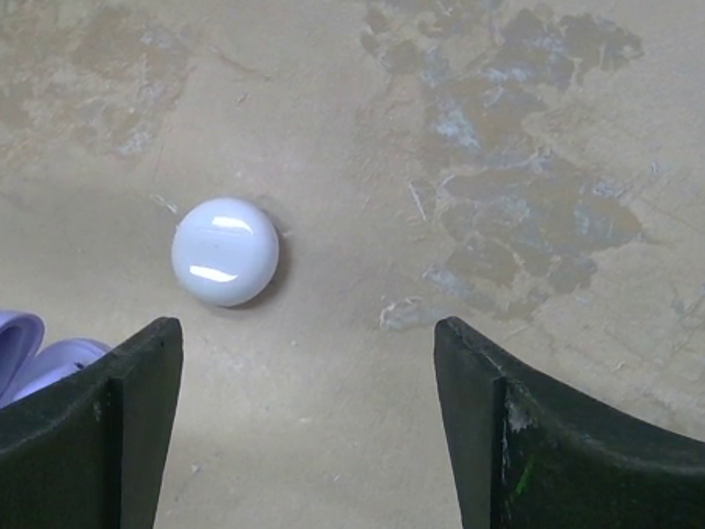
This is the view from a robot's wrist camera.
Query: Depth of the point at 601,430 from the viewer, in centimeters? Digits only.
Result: 8.2
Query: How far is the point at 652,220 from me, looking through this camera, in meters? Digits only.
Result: 0.264
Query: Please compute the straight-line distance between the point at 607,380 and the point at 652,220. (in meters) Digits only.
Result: 0.070
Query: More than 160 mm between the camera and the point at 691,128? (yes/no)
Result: Yes.
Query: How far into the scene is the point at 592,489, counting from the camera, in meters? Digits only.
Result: 0.068
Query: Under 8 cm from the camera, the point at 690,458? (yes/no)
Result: Yes.
